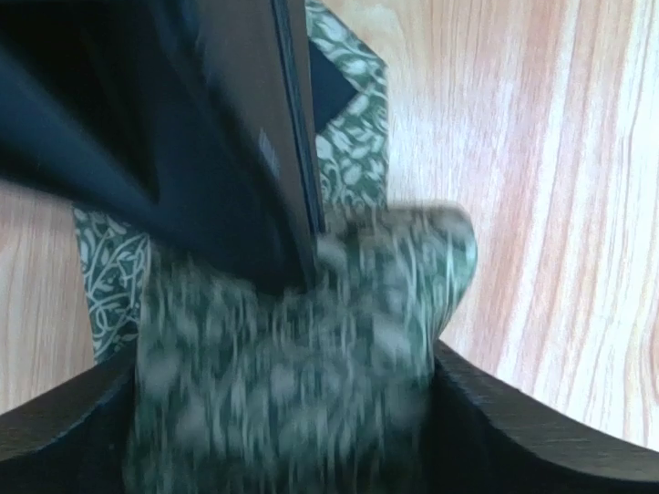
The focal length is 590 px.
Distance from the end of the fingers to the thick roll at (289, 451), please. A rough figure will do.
The distance from the fingertips to the thick roll at (289, 451) is 5 centimeters.
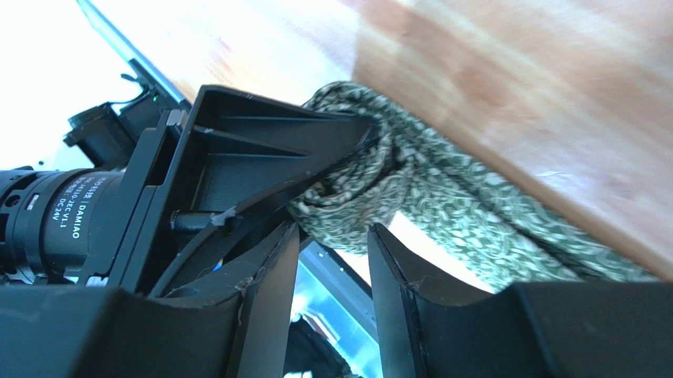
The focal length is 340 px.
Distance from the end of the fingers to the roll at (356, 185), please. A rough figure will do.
The distance from the fingertips to the roll at (356, 185) is 2 centimeters.
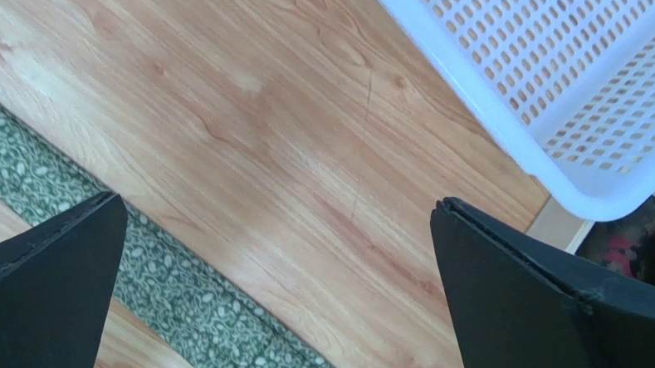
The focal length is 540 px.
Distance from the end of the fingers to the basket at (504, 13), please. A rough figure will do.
The distance from the fingertips to the basket at (504, 13) is 35 centimeters.
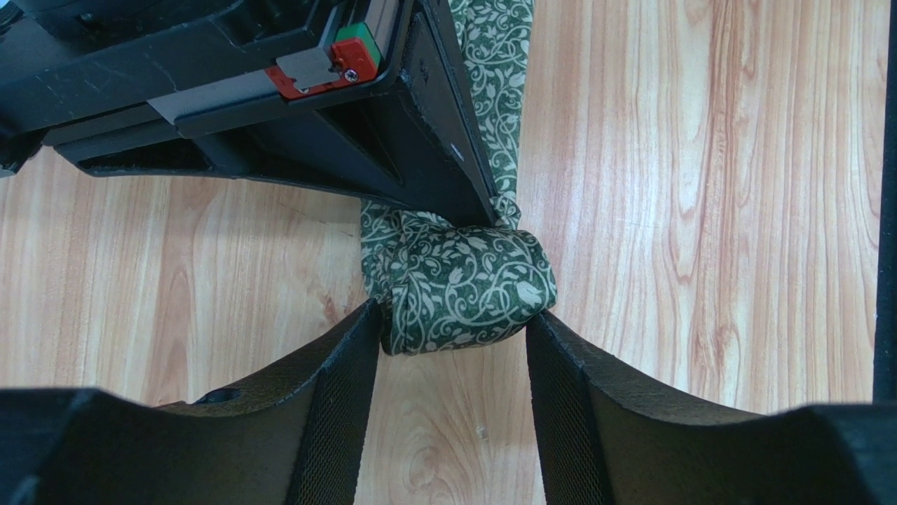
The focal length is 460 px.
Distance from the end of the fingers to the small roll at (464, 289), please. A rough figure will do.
The distance from the fingertips to the small roll at (464, 289) is 2 centimeters.
